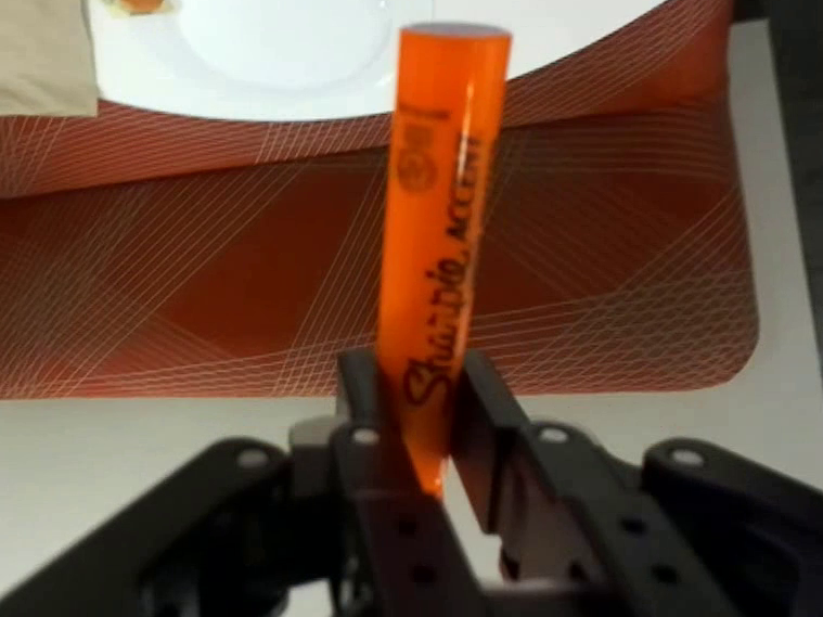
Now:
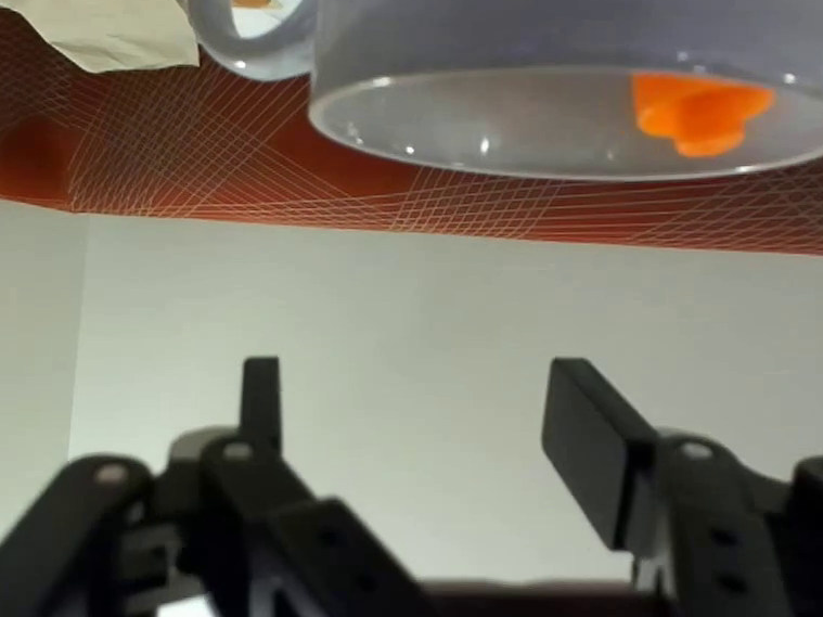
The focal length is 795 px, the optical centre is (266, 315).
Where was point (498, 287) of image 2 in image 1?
hidden
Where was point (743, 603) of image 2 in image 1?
on the gripper
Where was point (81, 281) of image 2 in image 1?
out of view
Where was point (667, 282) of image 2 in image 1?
hidden
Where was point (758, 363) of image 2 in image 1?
hidden
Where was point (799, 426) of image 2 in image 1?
hidden
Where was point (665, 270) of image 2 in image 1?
hidden
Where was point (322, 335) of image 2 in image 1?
hidden
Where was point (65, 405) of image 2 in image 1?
out of view
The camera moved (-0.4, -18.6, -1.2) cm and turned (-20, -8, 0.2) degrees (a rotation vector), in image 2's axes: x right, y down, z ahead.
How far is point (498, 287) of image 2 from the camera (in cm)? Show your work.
In image 1: hidden, so can't triangulate
Depth by eye: about 133.2 cm
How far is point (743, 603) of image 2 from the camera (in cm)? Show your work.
In image 1: it moves with the camera, so can't triangulate
Depth by eye: about 8.4 cm
